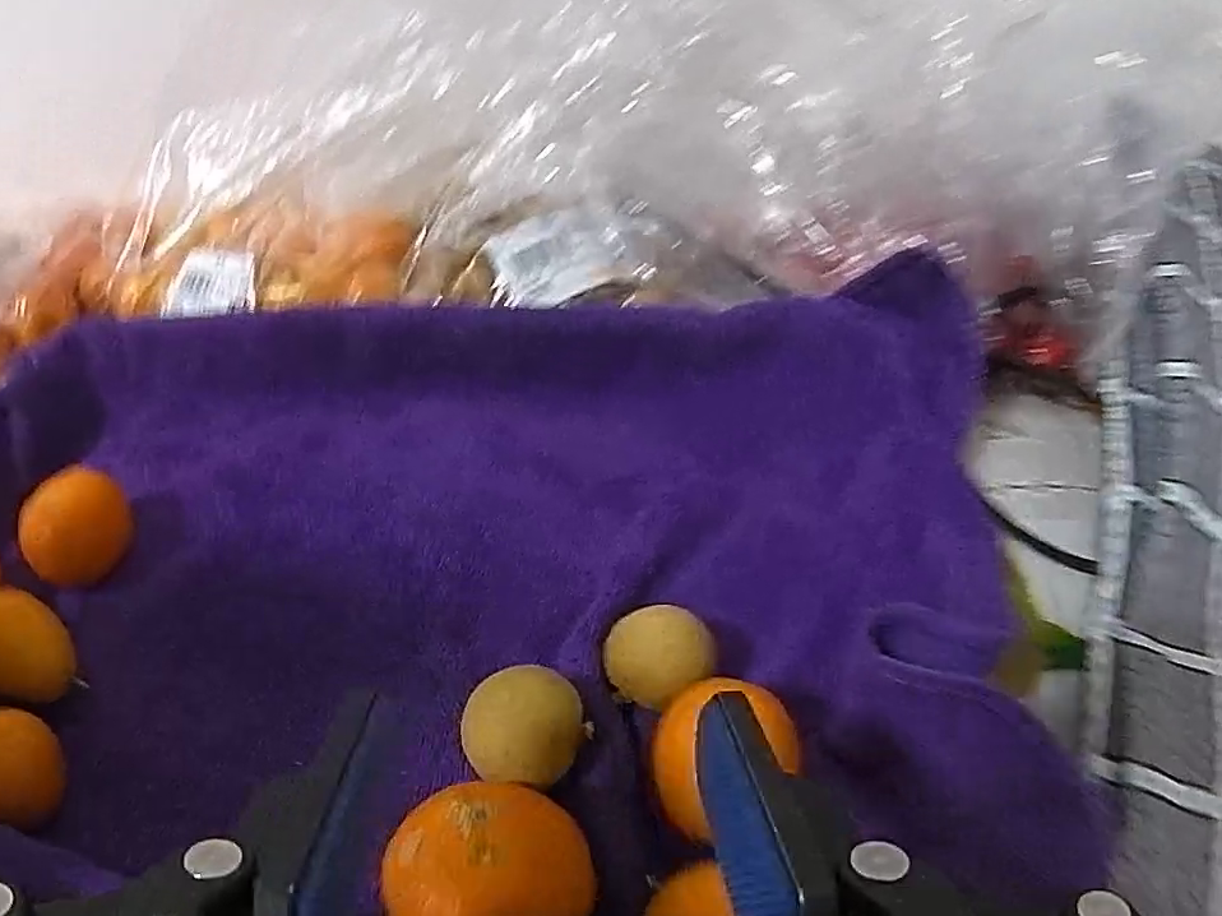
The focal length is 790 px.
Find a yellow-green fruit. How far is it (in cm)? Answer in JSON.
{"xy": [660, 653], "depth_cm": 17.4}
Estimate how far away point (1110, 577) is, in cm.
17.0
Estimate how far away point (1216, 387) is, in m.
0.18
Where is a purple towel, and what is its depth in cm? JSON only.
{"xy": [404, 503], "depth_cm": 24.3}
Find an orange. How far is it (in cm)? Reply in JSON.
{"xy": [490, 883], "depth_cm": 13.1}
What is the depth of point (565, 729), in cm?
16.4
